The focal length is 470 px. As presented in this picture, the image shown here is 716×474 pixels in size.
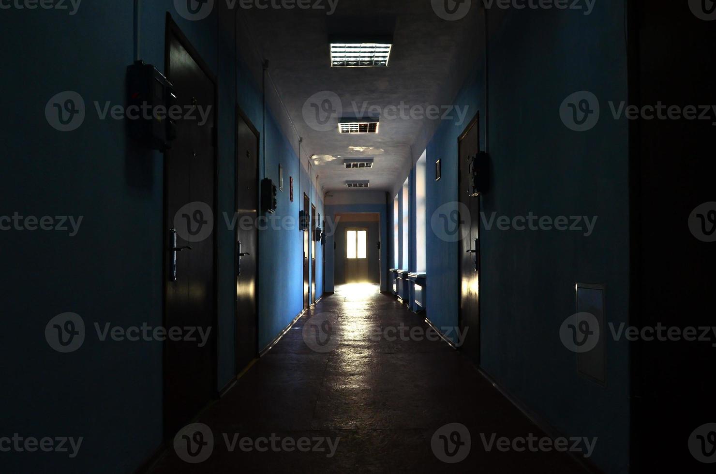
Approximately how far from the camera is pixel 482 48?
403 cm

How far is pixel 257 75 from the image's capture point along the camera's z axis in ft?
15.8

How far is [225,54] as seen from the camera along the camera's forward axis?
145 inches

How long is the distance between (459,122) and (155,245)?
363cm

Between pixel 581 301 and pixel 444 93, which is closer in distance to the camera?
pixel 581 301

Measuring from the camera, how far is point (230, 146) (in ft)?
12.5

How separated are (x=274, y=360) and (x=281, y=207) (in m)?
2.32

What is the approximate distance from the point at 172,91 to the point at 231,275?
1.82 m

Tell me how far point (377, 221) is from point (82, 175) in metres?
17.3

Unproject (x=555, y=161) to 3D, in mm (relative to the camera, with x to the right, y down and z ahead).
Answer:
(1074, -409, 2572)

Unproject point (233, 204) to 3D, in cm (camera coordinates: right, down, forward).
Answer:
(-103, -27, 392)

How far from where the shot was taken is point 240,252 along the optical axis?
4.07 m

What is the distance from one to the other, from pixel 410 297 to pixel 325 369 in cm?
524

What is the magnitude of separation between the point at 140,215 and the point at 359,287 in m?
14.7

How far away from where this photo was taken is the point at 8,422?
131 centimetres

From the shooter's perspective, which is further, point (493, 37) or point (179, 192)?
point (493, 37)

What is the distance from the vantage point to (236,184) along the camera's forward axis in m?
3.98

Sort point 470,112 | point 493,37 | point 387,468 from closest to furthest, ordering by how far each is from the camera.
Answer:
point 387,468
point 493,37
point 470,112

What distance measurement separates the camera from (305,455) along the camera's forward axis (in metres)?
2.38

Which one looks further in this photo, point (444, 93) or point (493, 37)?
point (444, 93)

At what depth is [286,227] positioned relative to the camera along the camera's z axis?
6.68 m

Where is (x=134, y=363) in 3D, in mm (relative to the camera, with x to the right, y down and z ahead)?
(-991, 563, 2100)

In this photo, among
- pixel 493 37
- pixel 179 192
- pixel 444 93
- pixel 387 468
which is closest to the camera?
pixel 387 468
